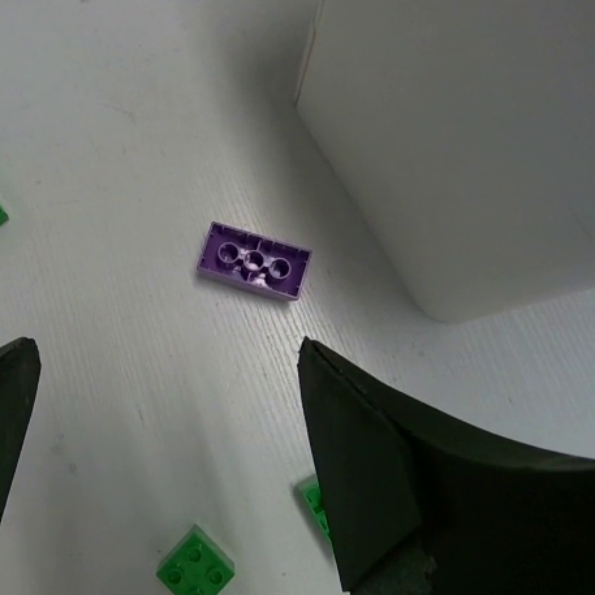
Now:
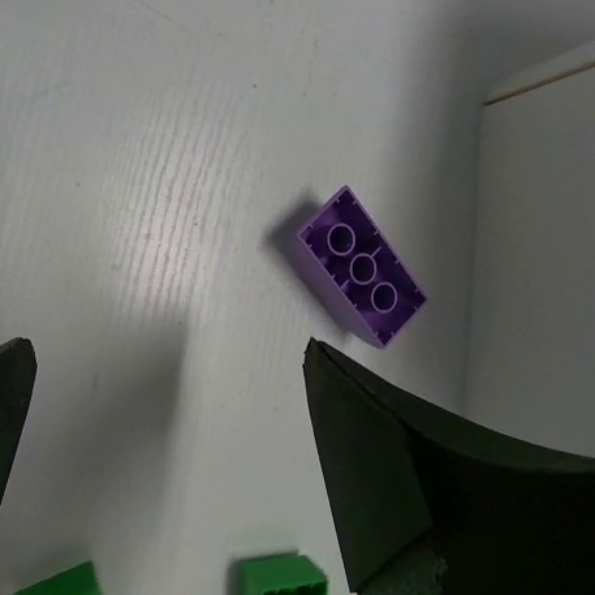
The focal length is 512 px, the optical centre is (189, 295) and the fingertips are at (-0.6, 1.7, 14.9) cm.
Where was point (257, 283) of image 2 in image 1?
[205, 306]
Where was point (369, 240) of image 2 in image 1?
[249, 241]
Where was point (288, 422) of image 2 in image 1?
[277, 378]
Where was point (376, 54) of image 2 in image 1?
[204, 128]
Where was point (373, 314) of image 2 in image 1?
[279, 282]
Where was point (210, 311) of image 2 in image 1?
[187, 339]
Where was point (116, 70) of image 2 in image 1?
[64, 245]
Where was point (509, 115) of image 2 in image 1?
[313, 98]
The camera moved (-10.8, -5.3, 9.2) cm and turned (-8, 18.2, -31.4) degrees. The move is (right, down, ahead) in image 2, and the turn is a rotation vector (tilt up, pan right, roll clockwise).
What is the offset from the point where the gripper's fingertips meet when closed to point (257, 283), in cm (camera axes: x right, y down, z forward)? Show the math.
Match in image 1: (205, 306)
Lens distortion: small
Corrected for the turn = (205, 306) rotated by (8, -18.2, 31.4) degrees = (57, 198)
Parallax in x = 57 - 257 = -200 px
Pixels from centre = 57 - 189 = -132 px
Depth = (focal length × move right - pixels from centre × move ahead) / parallax = (512 × (-10.8) - (-132) × 9.2) / (-200) = (-5529.6 - (-1214.4)) / (-200) = -4315.2 / (-200) = 21.6 cm
Right of the camera = (x - centre x) × depth / focal length = (257 - 189) × 21.6 / 512 = 2.9 cm
Down from the camera = (y - centre y) × depth / focal length = (283 - 295) × 21.6 / 512 = -0.5 cm
From the fingertips = (right, down, depth) - fingertips = (2.9, -0.5, 21.6) - (-0.6, 1.7, 14.9) = (3.5, -2.2, 6.7) cm
Between the fingers? no
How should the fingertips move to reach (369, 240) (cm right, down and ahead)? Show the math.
Match in image 1: (249, 241)
Lens distortion: small
Corrected for the turn = (249, 241) rotated by (8, -18.2, 31.4) degrees = (132, 166)
Parallax in x = 132 - 369 = -237 px
Pixels from centre = 132 - 189 = -57 px
Depth = (focal length × move right - pixels from centre × move ahead) / parallax = (512 × (-10.8) - (-57) × 9.2) / (-237) = (-5529.6 - (-524.4)) / (-237) = -5005.2 / (-237) = 21.1 cm
Right of the camera = (x - centre x) × depth / focal length = (369 - 189) × 21.1 / 512 = 7.4 cm
Down from the camera = (y - centre y) × depth / focal length = (240 - 295) × 21.1 / 512 = -2.3 cm
From the fingertips = (right, down, depth) - fingertips = (7.4, -2.3, 21.1) - (-0.6, 1.7, 14.9) = (8.0, -4.0, 6.2) cm
Between the fingers? no
